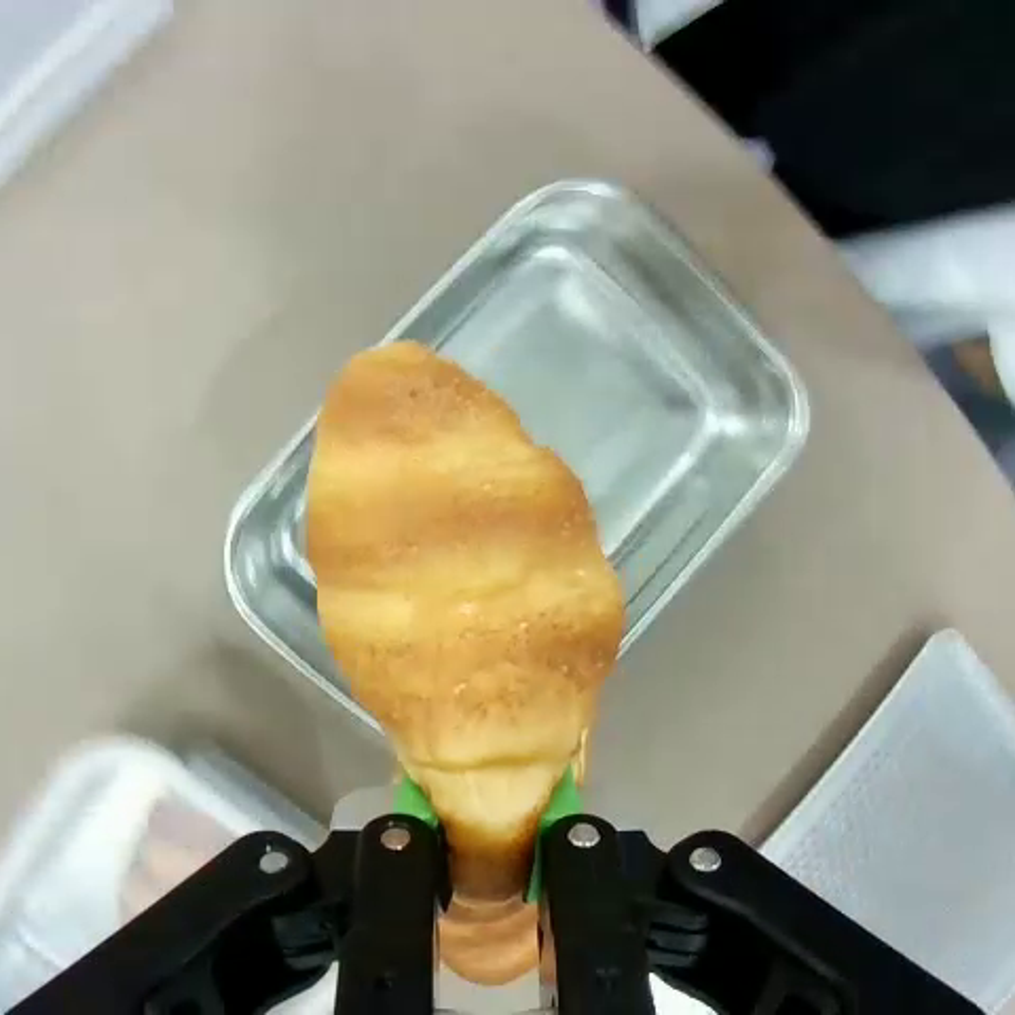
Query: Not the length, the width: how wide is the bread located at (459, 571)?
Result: 4.4 cm
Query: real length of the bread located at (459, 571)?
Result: 7.1 cm
